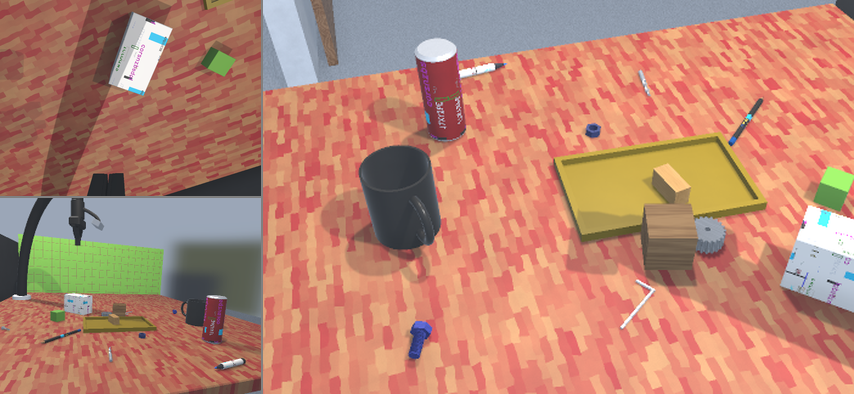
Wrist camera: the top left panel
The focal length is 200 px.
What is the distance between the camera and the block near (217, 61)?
around 34 cm

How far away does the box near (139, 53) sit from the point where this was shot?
around 28 cm

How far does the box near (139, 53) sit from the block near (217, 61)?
around 14 cm

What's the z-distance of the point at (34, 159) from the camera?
around 45 cm

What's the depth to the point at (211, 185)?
around 50 cm

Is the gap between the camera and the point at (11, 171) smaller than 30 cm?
no

